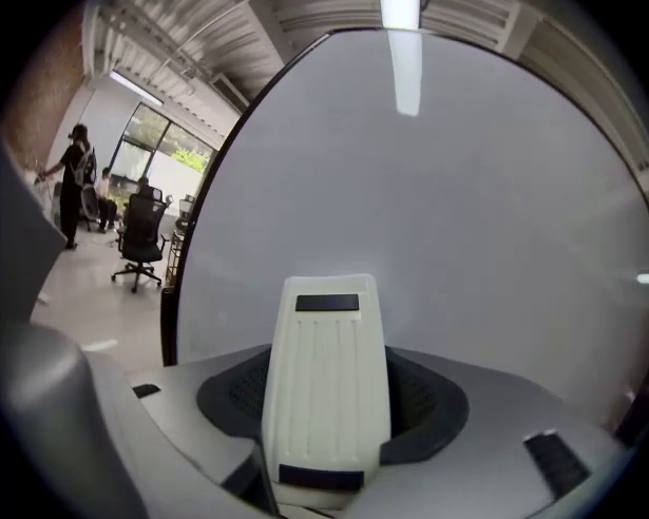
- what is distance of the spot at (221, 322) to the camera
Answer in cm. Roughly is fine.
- 14 cm, roughly.
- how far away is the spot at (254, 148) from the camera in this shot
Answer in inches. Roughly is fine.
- I'd say 6 in.
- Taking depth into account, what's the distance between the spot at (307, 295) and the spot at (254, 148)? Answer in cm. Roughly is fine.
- ~16 cm
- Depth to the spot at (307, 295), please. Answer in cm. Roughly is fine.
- Its depth is about 9 cm.
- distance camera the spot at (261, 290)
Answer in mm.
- The depth is 122 mm.
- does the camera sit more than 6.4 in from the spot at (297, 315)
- nope
